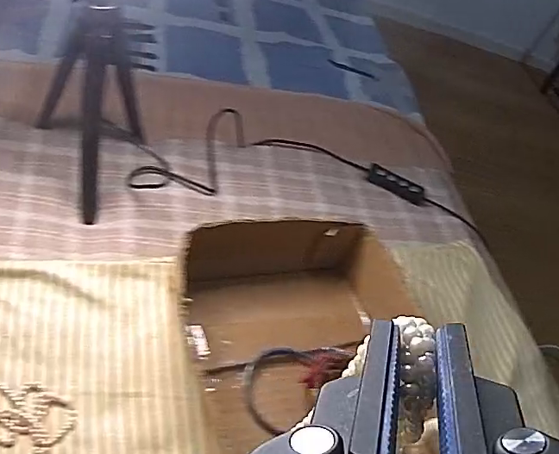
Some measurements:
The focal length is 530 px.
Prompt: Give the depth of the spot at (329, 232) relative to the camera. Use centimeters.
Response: It's about 44.2 cm away.

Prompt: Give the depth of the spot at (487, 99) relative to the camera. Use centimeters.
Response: It's about 166.6 cm away.

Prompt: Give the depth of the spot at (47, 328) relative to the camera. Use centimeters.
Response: It's about 36.4 cm away.

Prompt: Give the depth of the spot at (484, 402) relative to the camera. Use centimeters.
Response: It's about 8.9 cm away.

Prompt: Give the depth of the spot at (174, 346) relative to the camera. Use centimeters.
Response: It's about 39.0 cm away.

